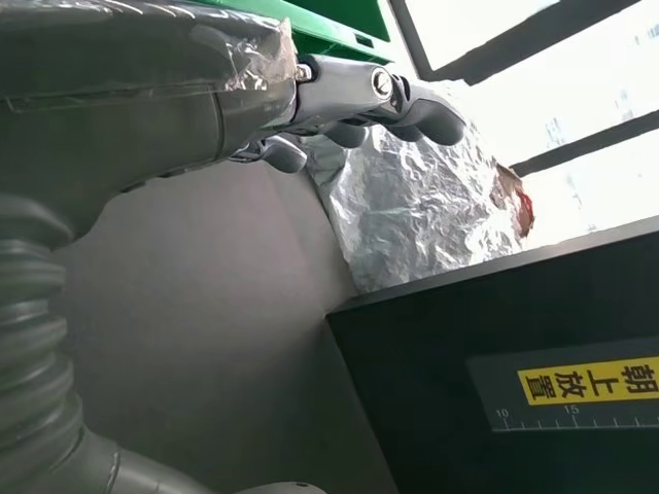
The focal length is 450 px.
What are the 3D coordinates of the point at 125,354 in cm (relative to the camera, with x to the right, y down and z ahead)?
(-9.3, 4.9, 20.7)

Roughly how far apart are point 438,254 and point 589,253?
177 millimetres

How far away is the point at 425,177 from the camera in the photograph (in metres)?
0.41

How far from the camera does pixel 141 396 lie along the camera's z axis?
20.6 centimetres

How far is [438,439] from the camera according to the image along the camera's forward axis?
0.945ft

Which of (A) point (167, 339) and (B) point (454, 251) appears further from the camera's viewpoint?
(B) point (454, 251)

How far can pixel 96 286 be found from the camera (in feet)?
0.68

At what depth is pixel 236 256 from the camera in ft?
0.90

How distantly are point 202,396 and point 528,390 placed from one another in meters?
0.18

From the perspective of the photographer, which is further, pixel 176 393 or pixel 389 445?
pixel 389 445

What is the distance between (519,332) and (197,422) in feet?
0.58

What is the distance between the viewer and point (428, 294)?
0.27m

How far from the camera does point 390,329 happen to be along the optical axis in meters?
0.29

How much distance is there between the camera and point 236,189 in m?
0.29

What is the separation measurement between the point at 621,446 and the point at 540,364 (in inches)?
2.23

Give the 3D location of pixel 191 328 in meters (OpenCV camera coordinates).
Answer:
(-0.072, 0.043, 0.236)

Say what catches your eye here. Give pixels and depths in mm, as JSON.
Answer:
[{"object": "grey parcel", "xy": [422, 206], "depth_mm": 394}]
